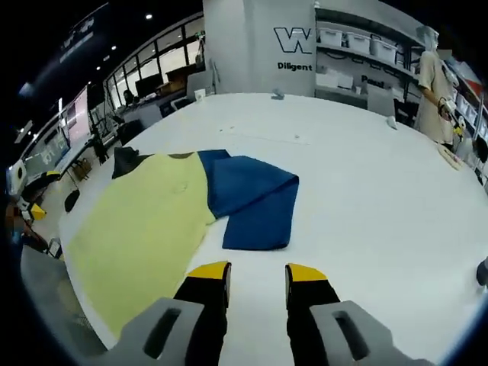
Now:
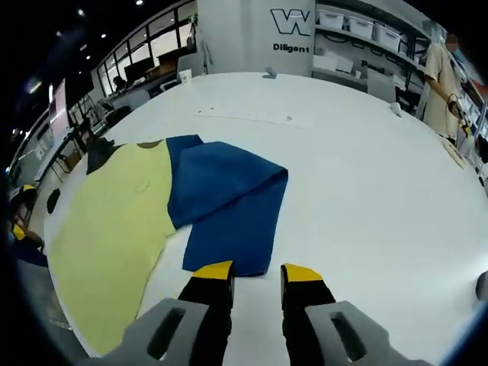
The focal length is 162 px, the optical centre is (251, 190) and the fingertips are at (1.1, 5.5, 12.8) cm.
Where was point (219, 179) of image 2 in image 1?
[246, 183]
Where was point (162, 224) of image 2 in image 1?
[202, 216]
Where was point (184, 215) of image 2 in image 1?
[222, 209]
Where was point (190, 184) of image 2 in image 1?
[224, 186]
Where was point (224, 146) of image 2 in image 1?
[248, 159]
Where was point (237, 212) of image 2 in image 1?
[262, 207]
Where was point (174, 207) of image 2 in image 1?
[213, 202]
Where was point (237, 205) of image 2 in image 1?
[261, 202]
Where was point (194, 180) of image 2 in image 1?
[227, 183]
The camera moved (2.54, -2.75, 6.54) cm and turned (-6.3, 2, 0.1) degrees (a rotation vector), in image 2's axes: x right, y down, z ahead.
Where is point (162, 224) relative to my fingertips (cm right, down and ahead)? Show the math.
In image 1: (202, 216)
Lens distortion: too large to triangulate
Depth by eye ≈ 17.2 cm
Right of the camera ≈ -11.0 cm
Down from the camera ≈ 4.2 cm
Offset = (right, down, depth) − fingertips = (-11.0, 4.2, 17.2) − (1.1, 5.5, 12.8) = (-12.1, -1.3, 4.4) cm
Between the fingers? no
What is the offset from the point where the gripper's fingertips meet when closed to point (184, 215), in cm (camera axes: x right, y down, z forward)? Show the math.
In image 1: (222, 209)
Lens distortion: too large to triangulate
Depth by eye ≈ 17.7 cm
Right of the camera ≈ -7.9 cm
Down from the camera ≈ 2.9 cm
Offset = (right, down, depth) − fingertips = (-7.9, 2.9, 17.7) − (1.1, 5.5, 12.8) = (-9.0, -2.6, 4.9) cm
Between the fingers? no
